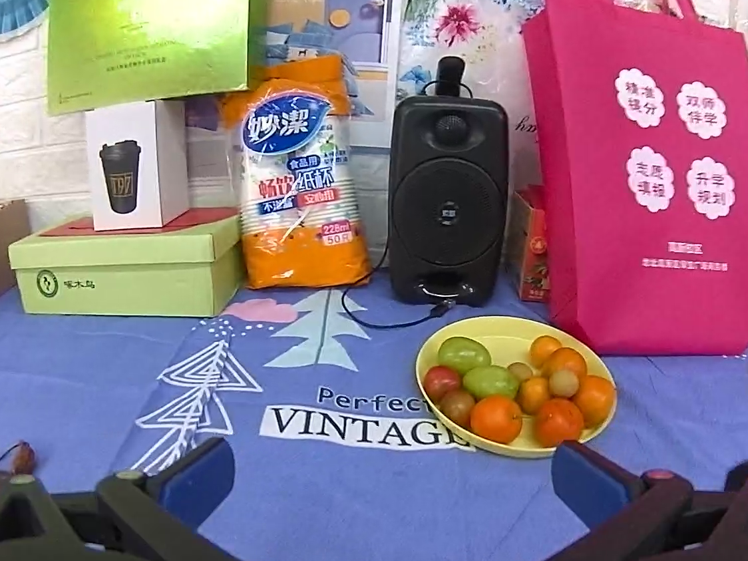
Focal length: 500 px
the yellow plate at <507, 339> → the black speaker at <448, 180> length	7.0 inches
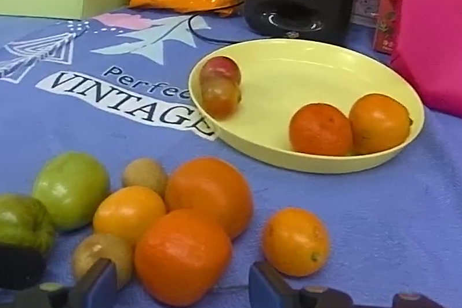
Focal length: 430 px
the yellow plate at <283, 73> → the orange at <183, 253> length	10.2 inches
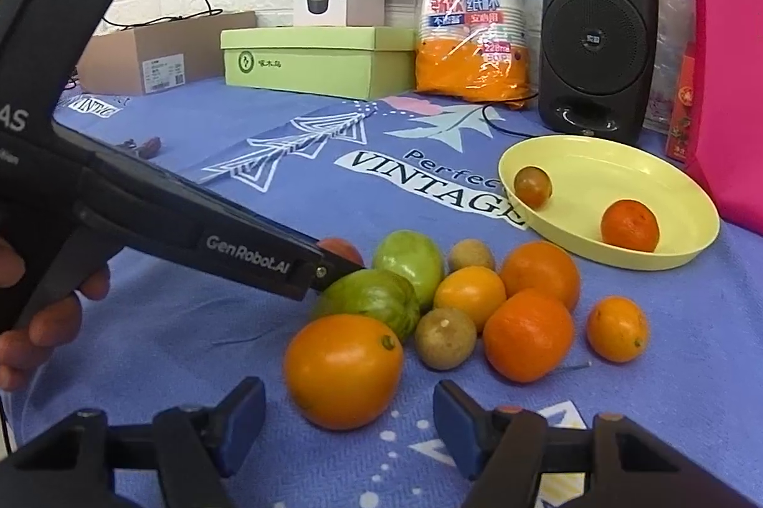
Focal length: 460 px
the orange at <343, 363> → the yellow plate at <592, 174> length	12.9 inches
